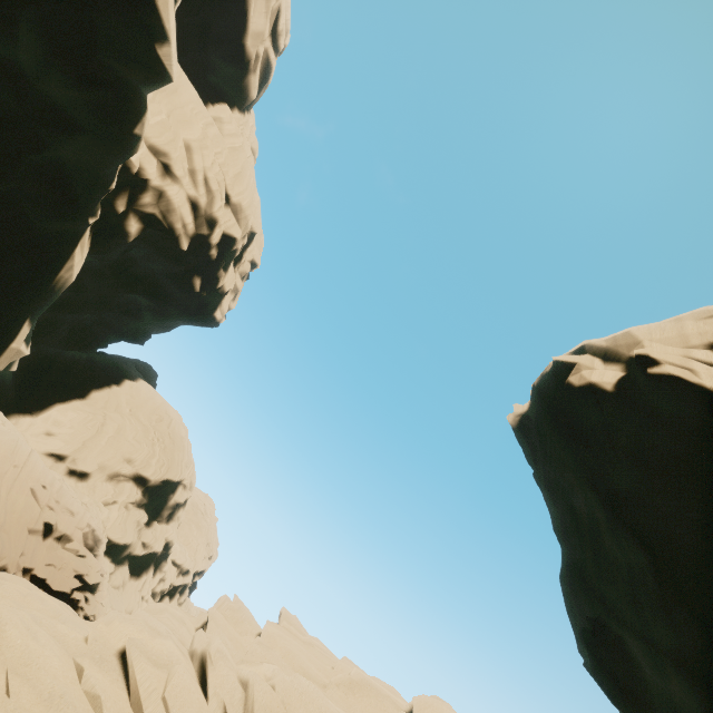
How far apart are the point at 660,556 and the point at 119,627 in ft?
42.4

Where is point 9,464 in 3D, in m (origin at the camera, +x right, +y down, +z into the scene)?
(-15.32, 4.74, 15.73)

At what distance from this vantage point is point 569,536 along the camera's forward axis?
15.0 meters

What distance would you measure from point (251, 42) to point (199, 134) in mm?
15349

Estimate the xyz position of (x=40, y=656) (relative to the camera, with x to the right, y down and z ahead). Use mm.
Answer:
(-4302, 4089, 4855)

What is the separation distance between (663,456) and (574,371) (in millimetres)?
4798

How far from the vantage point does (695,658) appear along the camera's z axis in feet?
27.8

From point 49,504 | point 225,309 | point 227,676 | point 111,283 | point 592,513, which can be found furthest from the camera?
point 225,309

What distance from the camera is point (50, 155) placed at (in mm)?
16906

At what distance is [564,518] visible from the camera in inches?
617

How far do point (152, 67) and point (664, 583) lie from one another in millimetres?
26345

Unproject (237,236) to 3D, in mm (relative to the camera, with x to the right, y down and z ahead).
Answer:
(-12148, -12262, 36500)

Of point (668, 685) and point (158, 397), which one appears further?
point (158, 397)

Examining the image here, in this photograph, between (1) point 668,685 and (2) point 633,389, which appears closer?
(1) point 668,685

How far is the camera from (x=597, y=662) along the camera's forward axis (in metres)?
11.1

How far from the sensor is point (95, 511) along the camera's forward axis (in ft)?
75.1

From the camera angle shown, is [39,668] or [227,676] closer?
[39,668]

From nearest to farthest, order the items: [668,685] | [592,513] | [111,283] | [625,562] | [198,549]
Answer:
[668,685] → [625,562] → [592,513] → [111,283] → [198,549]

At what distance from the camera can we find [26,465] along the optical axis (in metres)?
16.7

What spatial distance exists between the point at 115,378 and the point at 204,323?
15046mm

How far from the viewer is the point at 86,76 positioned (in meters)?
14.6

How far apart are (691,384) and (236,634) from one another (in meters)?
14.1

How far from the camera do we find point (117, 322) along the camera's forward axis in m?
35.7
